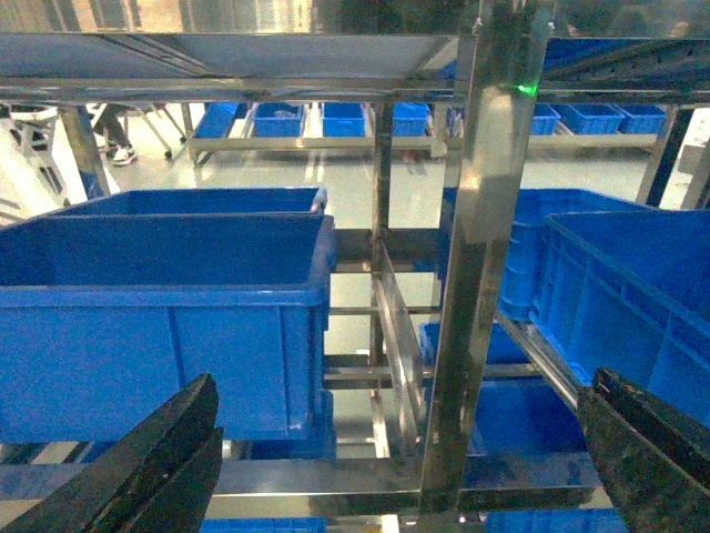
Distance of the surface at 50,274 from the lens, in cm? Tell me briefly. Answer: The surface at 50,274 lies at roughly 71.2 centimeters from the camera.
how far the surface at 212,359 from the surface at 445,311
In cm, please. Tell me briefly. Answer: The real-world distance between the surface at 212,359 and the surface at 445,311 is approximately 23.2 centimeters.
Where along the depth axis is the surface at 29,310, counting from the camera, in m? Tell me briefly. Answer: The camera sees the surface at 29,310 at a depth of 0.396 meters.
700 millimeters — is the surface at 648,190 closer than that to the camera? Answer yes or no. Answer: No.
